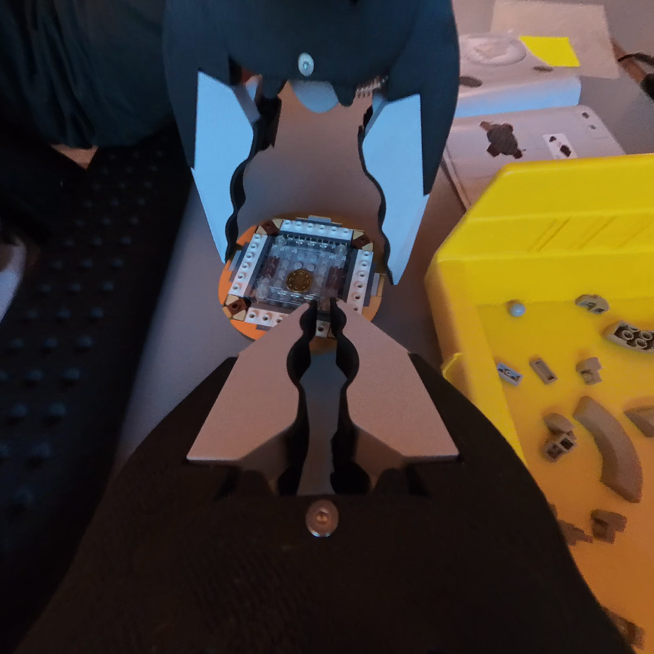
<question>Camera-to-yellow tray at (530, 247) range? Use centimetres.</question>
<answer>15.7 centimeters</answer>
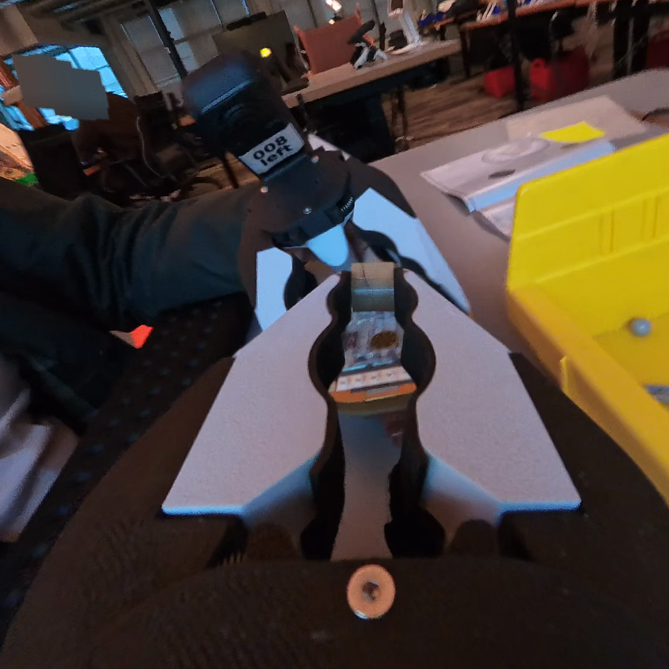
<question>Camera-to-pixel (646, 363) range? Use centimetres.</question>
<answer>19.8 centimeters</answer>
